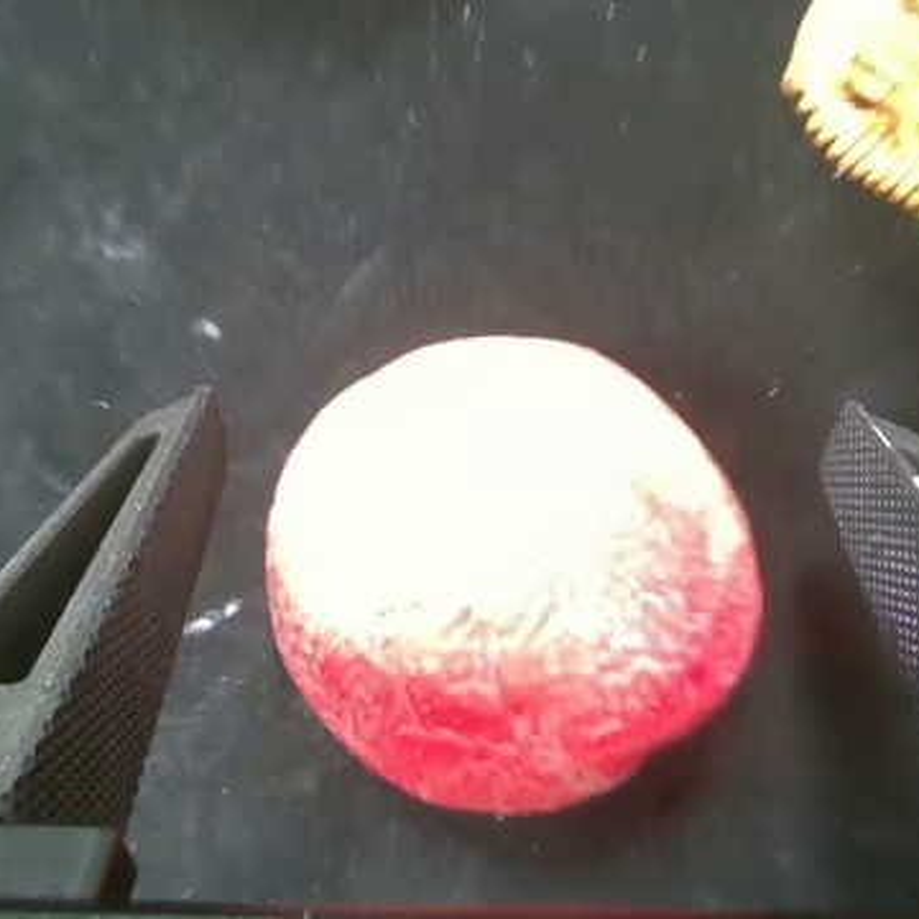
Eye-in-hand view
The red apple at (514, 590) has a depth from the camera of 0.091 m.
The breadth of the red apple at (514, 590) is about 0.059 m.
